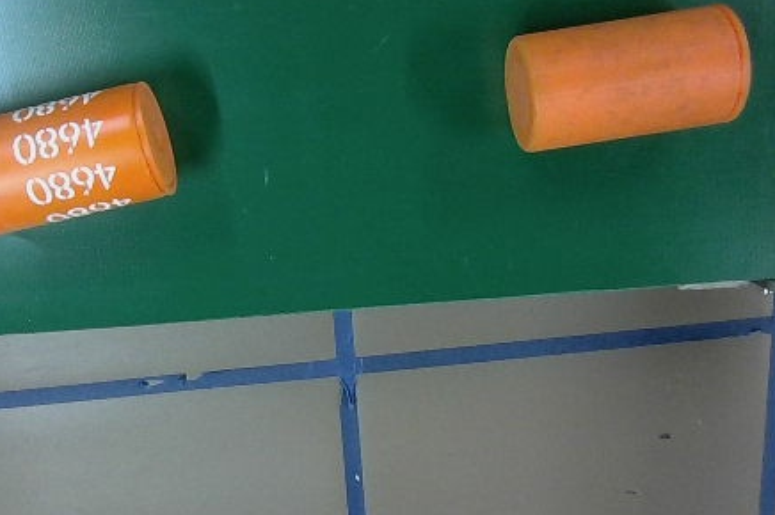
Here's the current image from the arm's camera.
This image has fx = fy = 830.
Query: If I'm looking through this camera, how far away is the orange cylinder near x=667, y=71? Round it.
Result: Somewhere near 31 cm.
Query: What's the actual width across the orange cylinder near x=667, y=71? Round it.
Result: That'd be about 4 cm.
